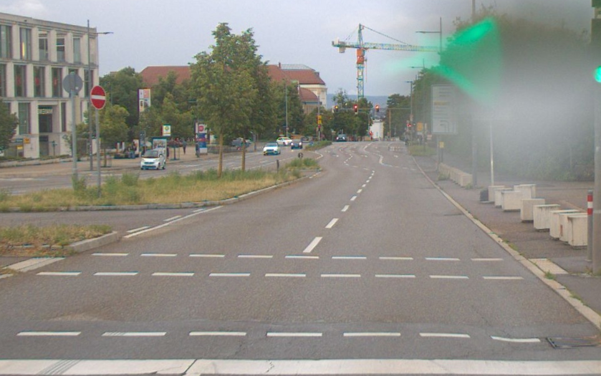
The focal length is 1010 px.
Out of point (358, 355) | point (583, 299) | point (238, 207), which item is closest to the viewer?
point (358, 355)

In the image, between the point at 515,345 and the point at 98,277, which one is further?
the point at 98,277

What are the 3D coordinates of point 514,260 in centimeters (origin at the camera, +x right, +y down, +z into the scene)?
(316, 103, 1466)

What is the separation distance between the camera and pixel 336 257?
15069 millimetres

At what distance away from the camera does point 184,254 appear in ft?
50.4

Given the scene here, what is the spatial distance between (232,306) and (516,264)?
556 centimetres

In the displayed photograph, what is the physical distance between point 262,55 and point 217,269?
39321 mm

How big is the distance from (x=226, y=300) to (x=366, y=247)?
20.8 ft

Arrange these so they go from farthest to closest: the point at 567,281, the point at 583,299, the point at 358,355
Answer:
the point at 567,281
the point at 583,299
the point at 358,355

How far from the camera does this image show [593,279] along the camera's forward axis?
40.4ft

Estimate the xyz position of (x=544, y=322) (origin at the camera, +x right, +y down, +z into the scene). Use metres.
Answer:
(2.32, 1.23, 9.47)

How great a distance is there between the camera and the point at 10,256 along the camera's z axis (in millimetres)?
14961

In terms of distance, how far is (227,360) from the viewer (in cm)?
758

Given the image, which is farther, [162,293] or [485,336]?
[162,293]

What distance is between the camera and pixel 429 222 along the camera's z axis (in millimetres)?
23195

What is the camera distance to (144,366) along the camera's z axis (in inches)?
291

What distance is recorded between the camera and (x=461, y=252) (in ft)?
52.2

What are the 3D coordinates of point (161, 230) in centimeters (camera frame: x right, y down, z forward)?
(-262, 76, 1970)

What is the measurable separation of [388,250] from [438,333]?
7.54 meters

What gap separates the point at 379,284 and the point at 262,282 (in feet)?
4.61

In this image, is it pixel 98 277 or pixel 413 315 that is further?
pixel 98 277

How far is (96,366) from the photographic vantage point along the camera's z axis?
7.41 m

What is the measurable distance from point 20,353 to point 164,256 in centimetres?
694
